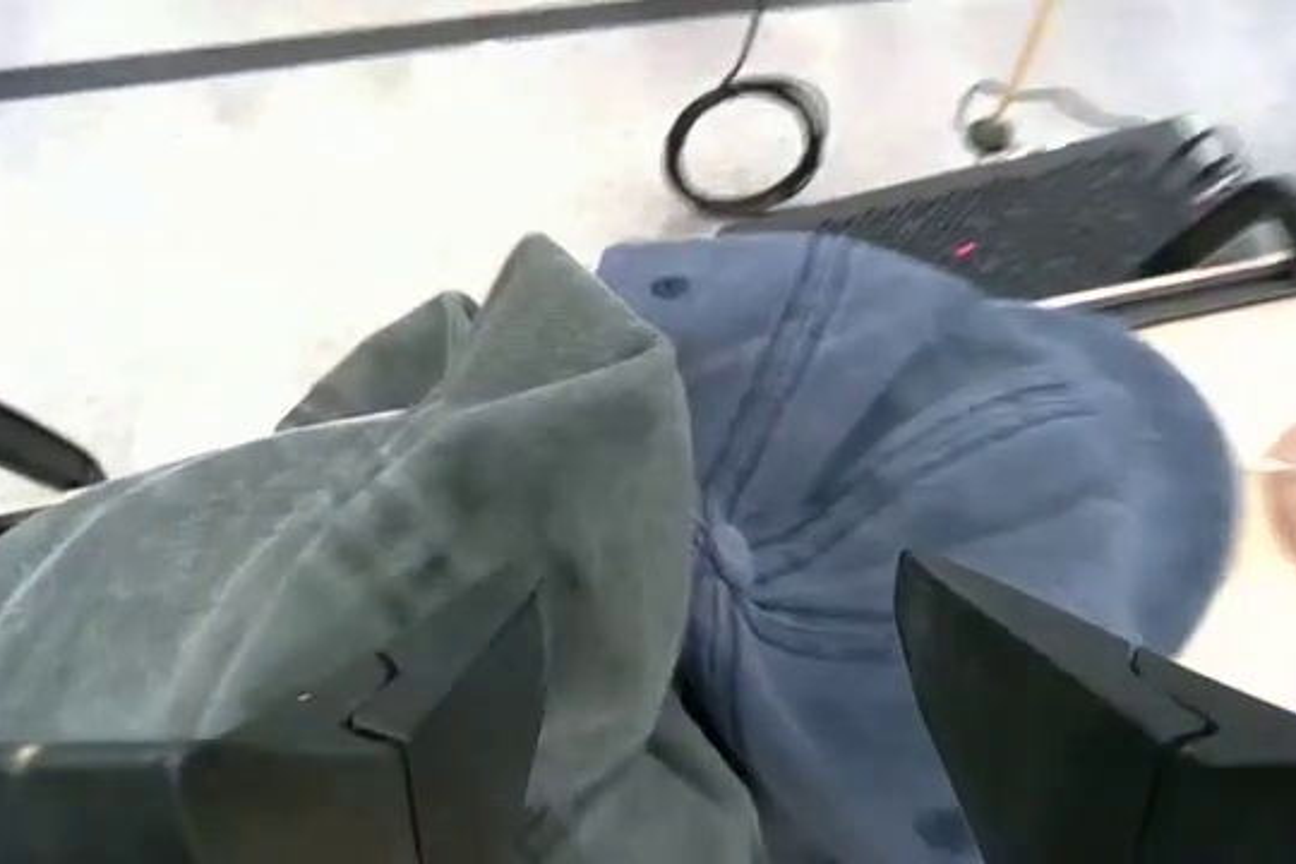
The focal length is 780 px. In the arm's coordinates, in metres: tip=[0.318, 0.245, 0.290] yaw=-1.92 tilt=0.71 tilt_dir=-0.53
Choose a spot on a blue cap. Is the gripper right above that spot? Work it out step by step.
Blue cap: at (908, 457)
Going straight down, the gripper lands at: (661, 620)
Error right in the picture ≈ 0.059 m
Error up in the picture ≈ 0.037 m
Picture right, in the arm's axes = (cos(yaw), sin(yaw)) = (cos(-1.92), sin(-1.92)) = (-0.342, -0.940)
Picture up, in the arm's axes = (-sin(yaw), cos(yaw)) = (0.940, -0.342)
Move = error right * picture right + error up * picture up = 0.059 * (-0.342, -0.940) + 0.037 * (0.940, -0.342) = (0.015, -0.068) m
Target = tip + move = (0.318, 0.245) + (0.015, -0.068) = (0.333, 0.177) m
Length of the move = sqrt(0.015^2 + (-0.068)^2) = 0.070 m
Lined up (within 0.02 m)? 0.070 >= 0.02, so no
